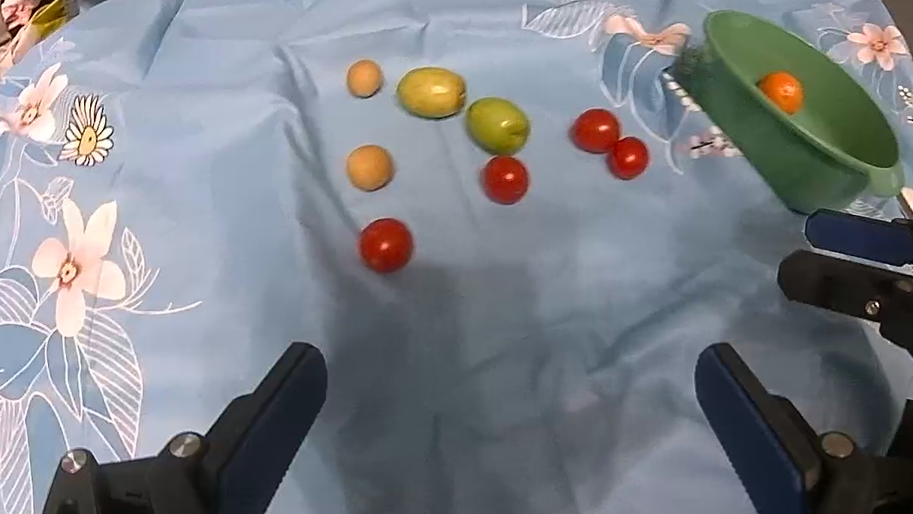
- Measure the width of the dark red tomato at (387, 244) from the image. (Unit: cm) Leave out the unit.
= 2.7
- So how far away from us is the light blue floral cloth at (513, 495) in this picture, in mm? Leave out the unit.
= 156
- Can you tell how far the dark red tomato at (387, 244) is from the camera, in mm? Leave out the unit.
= 216
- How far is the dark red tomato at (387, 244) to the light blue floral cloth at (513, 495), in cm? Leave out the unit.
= 12.8
